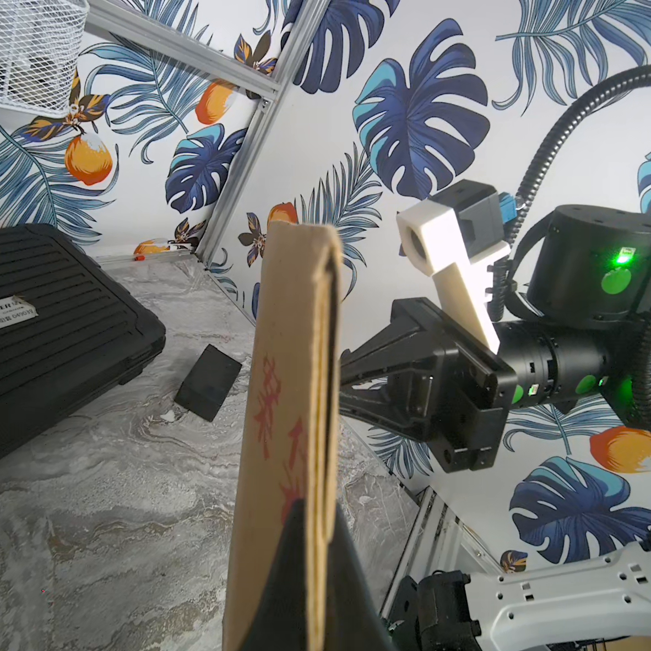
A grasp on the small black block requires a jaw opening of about 6.8 centimeters.
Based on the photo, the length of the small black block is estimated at 10.8 centimeters.
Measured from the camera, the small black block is 62.0 centimeters away.
